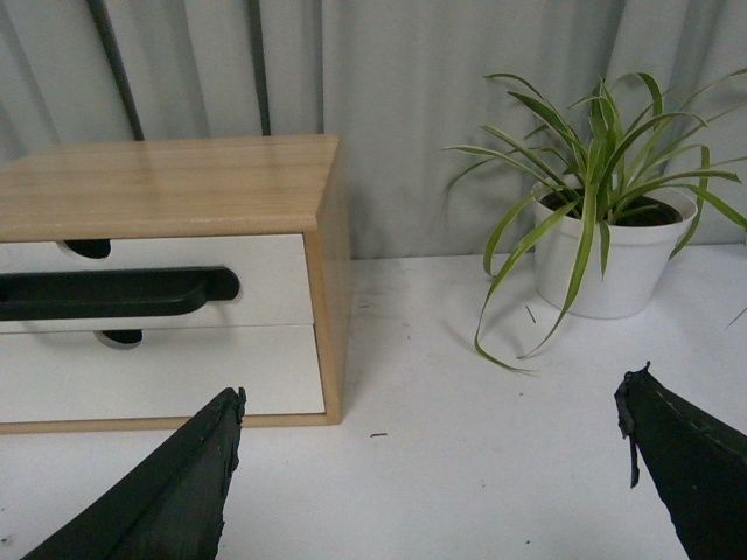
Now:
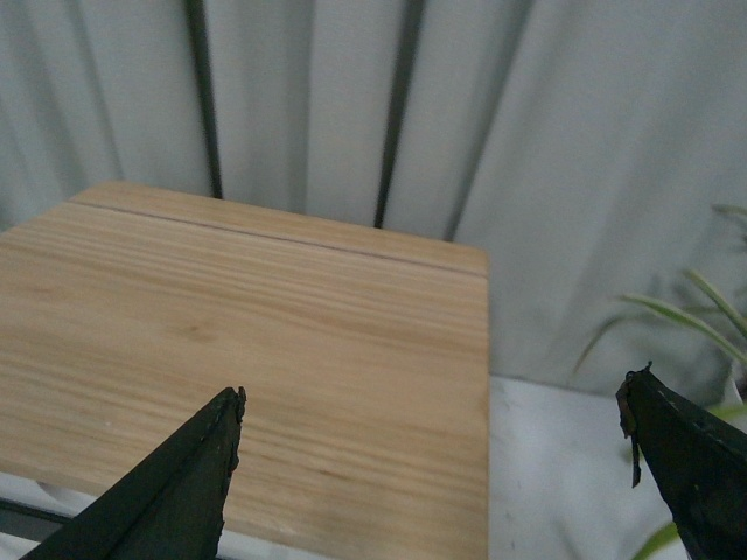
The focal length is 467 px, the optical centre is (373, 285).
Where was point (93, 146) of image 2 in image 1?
[33, 125]
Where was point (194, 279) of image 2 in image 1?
[131, 168]
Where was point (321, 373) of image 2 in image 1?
[223, 182]
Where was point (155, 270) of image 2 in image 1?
[103, 168]
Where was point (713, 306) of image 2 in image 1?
[512, 149]
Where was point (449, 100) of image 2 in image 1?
[289, 32]
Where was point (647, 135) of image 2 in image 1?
[426, 33]
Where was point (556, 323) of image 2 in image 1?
[418, 195]
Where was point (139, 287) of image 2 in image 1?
[93, 175]
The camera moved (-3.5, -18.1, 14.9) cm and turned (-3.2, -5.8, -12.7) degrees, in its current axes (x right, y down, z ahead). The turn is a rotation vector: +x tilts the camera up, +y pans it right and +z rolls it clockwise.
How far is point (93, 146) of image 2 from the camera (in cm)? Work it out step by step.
Same point in image 1: (33, 125)
Lens distortion: small
With the camera's turn undone = (33, 125) rotated by (3.2, 5.8, 12.7) degrees = (137, 42)
Disparity in y = 42 − 146 = -104 px
Pixels from centre = 42 − 285 = -243 px
Depth = (focal length × move down − pixels from centre × move ahead) / disparity = (467 × (-18.1) − (-243) × 14.9) / (-104) = (-8452.7 − (-3620.7)) / (-104) = -4832 / (-104) = 46.5 cm
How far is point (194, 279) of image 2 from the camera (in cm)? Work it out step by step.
Same point in image 1: (131, 168)
Lens distortion: small
With the camera's turn undone = (131, 168) rotated by (3.2, 5.8, 12.7) degrees = (217, 101)
Disparity in y = 101 − 279 = -178 px
Pixels from centre = 101 − 285 = -184 px
Depth = (focal length × move down − pixels from centre × move ahead) / disparity = (467 × (-18.1) − (-184) × 14.9) / (-178) = (-8452.7 − (-2741.6)) / (-178) = -5711.1 / (-178) = 32.1 cm
